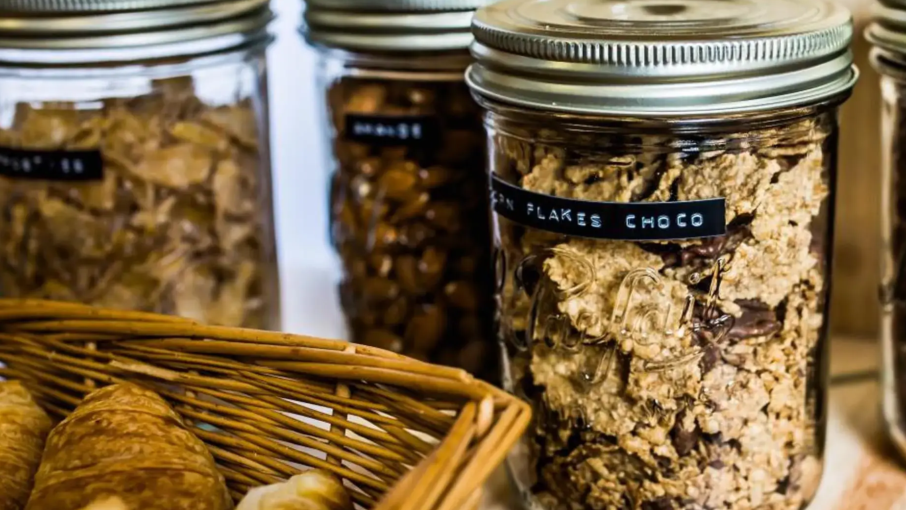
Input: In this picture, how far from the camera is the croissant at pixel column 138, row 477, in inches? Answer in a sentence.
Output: The croissant at pixel column 138, row 477 sits about 19.4in away.
